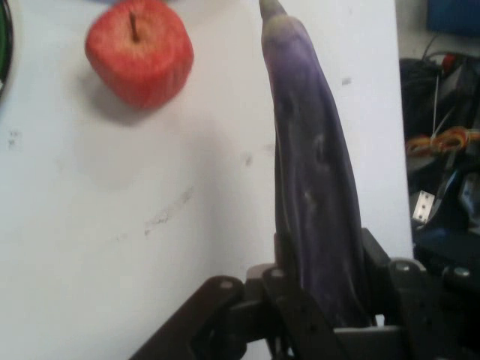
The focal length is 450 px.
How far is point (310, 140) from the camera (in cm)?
16.9
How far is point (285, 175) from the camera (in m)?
0.17
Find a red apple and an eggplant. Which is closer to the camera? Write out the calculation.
Red apple: pixel (139, 50), depth ≈ 30.5 cm
Eggplant: pixel (312, 195), depth ≈ 16.3 cm
Depths: 16.3 < 30.5
Answer: eggplant
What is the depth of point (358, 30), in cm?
38.9
